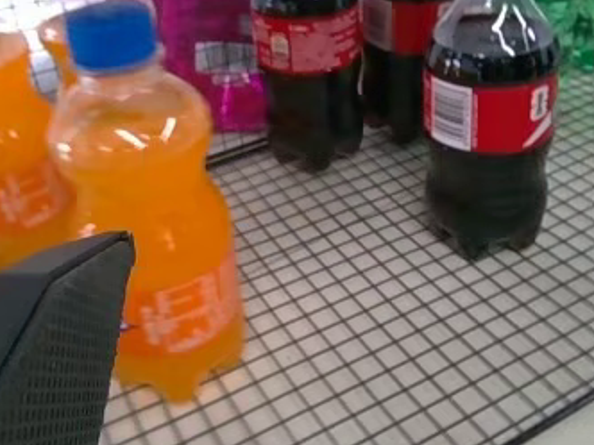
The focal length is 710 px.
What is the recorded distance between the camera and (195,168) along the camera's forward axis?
25.3 cm

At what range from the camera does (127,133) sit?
23.5cm

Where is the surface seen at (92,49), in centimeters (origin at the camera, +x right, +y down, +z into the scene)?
(-6.6, -5.6, 22.7)

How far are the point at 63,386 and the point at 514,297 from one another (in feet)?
0.94

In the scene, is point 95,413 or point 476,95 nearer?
point 95,413

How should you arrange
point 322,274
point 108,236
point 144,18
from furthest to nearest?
point 322,274 → point 144,18 → point 108,236

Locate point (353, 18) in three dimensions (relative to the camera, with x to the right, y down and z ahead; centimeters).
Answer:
(3.1, -11.4, 38.6)

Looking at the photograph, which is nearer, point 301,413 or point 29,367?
point 29,367

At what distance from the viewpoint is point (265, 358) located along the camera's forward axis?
1.045 ft

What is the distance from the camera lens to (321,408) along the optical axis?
0.29 metres

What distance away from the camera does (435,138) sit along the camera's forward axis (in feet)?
1.09

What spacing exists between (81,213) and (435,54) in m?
0.17

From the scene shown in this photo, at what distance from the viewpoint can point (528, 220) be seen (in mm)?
344

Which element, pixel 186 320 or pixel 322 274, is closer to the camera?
pixel 186 320

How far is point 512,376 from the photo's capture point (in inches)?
11.66

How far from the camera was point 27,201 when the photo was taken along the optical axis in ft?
1.11

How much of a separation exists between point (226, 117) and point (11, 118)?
0.17 meters

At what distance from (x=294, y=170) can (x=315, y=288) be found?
10.9cm

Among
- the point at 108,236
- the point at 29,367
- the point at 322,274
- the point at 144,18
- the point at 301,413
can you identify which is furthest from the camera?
the point at 322,274

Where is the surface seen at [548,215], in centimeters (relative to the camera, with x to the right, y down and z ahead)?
(13.7, -0.4, 38.4)

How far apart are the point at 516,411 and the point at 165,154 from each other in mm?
169

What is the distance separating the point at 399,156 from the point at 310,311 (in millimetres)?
147

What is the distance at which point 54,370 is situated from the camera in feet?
0.25
